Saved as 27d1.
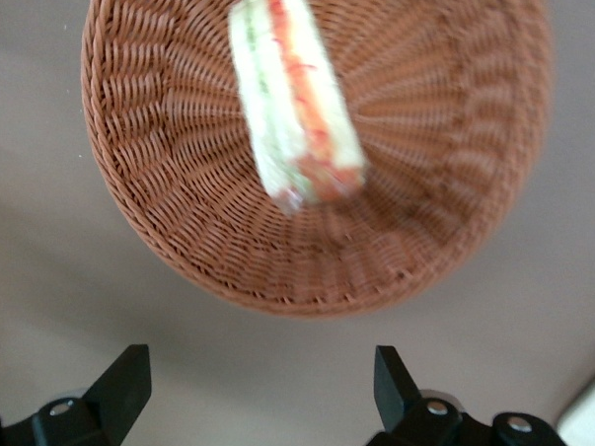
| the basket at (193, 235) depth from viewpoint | 31 cm |
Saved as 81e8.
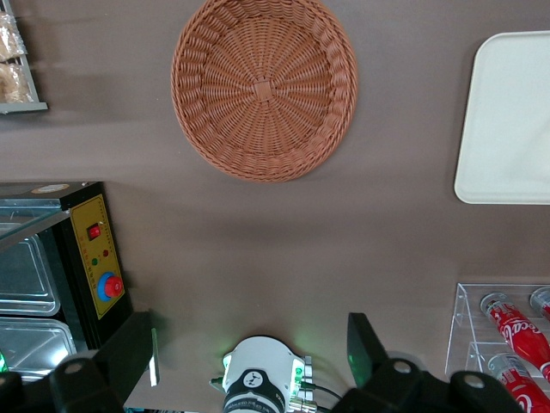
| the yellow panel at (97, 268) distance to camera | 65 cm |
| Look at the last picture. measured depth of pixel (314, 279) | 68 cm |
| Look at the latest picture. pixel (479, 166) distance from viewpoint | 56 cm |
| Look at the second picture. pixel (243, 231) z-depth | 66 cm |
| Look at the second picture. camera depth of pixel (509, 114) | 53 cm |
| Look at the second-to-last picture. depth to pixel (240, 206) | 31 cm |
